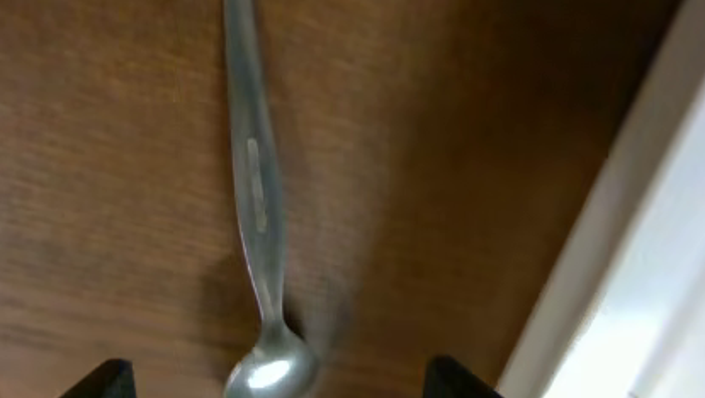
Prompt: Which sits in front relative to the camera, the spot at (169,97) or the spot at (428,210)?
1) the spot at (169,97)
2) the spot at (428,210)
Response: 1) the spot at (169,97)

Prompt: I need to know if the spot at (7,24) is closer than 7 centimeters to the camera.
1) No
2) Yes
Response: 1) No

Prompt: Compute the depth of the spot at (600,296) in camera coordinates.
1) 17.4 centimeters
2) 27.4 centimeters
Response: 1) 17.4 centimeters

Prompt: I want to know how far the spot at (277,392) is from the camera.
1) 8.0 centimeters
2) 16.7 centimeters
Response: 2) 16.7 centimeters

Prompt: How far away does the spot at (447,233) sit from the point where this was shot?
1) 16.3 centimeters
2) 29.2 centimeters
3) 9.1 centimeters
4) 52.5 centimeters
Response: 1) 16.3 centimeters

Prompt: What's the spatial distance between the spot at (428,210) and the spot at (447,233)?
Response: 1.0 centimeters

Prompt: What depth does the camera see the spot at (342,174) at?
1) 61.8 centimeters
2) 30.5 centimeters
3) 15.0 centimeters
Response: 3) 15.0 centimeters

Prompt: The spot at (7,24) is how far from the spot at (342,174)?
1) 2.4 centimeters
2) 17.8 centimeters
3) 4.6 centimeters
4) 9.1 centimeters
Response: 4) 9.1 centimeters

